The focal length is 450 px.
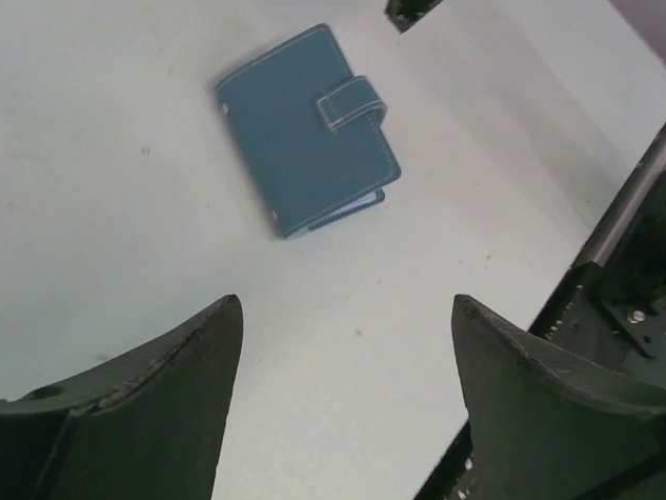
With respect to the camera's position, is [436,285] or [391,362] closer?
[391,362]

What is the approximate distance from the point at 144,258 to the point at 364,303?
0.13 metres

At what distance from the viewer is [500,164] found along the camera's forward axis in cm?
35.7

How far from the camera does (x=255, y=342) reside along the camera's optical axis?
0.818ft

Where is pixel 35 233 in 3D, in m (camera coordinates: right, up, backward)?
(-0.148, 0.008, -0.230)

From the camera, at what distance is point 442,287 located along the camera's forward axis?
0.30 m

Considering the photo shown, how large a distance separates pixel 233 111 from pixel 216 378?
195 mm

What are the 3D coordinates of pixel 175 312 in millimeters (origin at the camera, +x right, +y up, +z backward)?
(-83, -33, -240)

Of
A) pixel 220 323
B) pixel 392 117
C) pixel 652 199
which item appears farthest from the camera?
pixel 652 199

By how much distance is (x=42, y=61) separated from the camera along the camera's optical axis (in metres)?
0.26

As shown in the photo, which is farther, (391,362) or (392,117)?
(392,117)

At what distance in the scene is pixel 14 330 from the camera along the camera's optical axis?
0.21 metres

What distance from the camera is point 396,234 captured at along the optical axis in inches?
11.92

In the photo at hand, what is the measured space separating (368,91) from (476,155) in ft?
0.45

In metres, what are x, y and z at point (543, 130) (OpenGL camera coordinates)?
(0.185, 0.106, -0.389)

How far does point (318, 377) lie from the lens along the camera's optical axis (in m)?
0.26

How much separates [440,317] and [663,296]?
0.21m

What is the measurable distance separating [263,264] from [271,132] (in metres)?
0.08

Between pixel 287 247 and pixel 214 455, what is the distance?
163 mm

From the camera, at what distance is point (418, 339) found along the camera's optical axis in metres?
0.28

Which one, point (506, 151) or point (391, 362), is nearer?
point (391, 362)

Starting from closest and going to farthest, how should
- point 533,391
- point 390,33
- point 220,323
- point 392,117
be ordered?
point 533,391 < point 220,323 < point 392,117 < point 390,33

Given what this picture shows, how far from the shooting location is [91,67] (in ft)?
0.87
